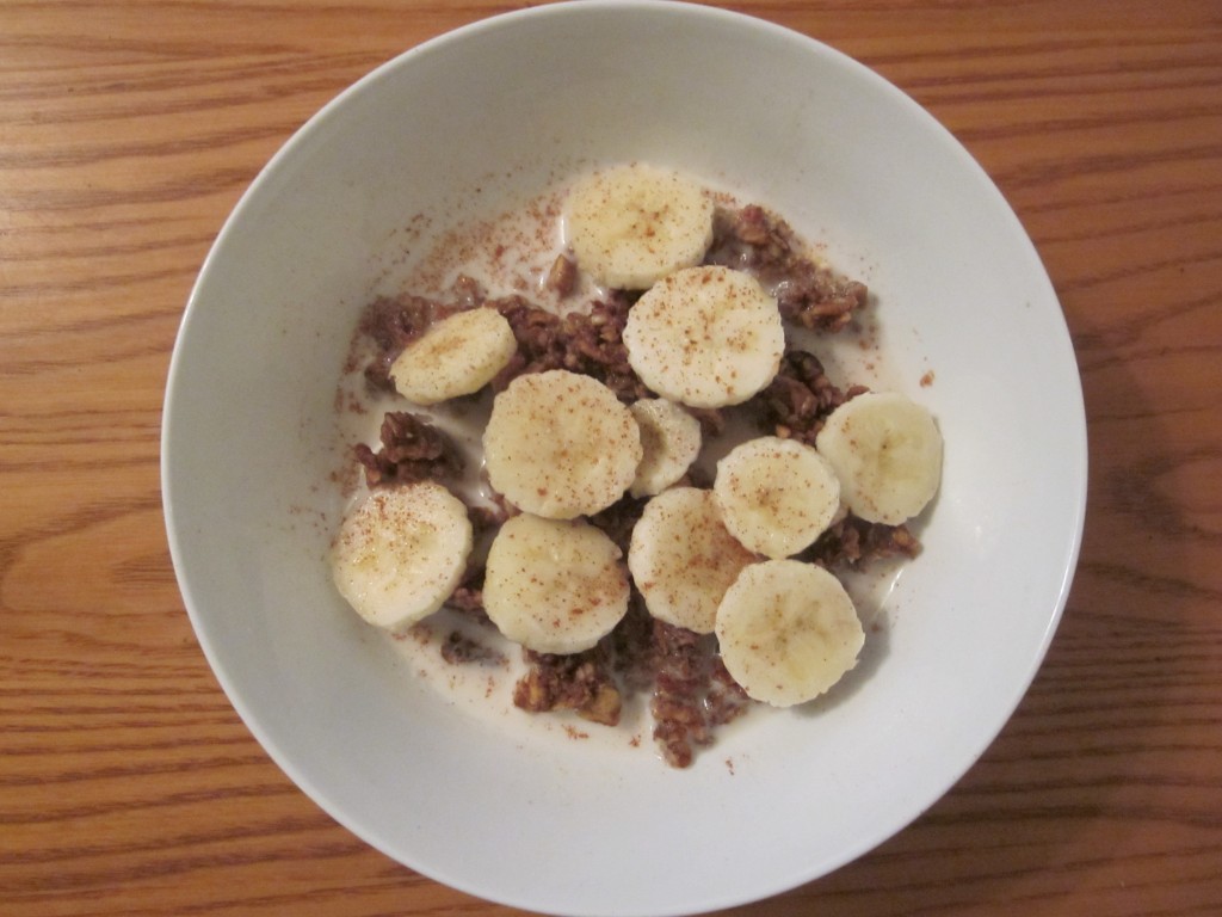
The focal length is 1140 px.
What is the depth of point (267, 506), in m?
0.219
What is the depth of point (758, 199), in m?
0.240
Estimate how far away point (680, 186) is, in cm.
23.2
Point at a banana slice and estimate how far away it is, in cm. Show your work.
Position in the image: (561, 445)
Edge pixels: (488, 423), (639, 465)
Size in the image = √((639 − 488)² + (465 − 423)²) = 157 px
Real size ≈ 3.0 cm
Depth = focal length × real size ÷ size in the image = 1140 × 3.0 ÷ 157 = 21.8 cm
